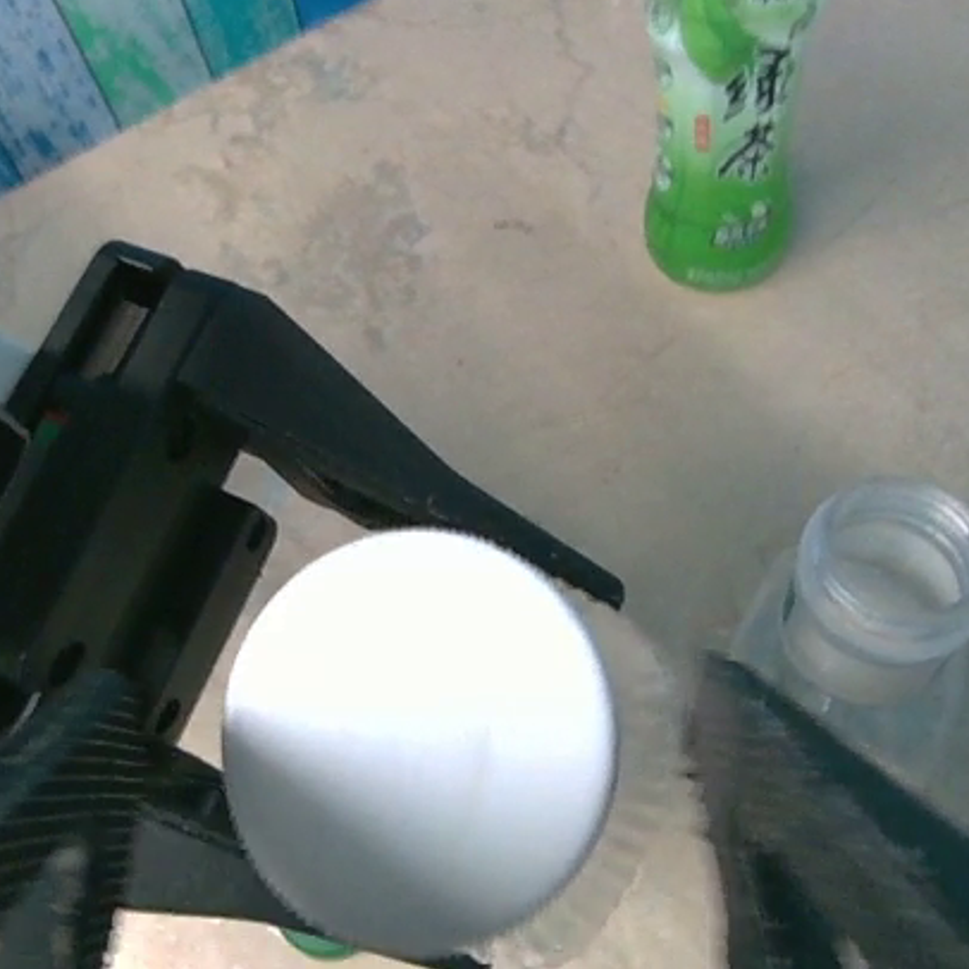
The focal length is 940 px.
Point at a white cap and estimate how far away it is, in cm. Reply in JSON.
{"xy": [421, 738], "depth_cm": 8.8}
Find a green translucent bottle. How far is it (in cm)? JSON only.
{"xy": [738, 68], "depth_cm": 35.4}
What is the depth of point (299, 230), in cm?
54.1
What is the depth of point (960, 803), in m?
0.312
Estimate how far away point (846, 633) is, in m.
0.214
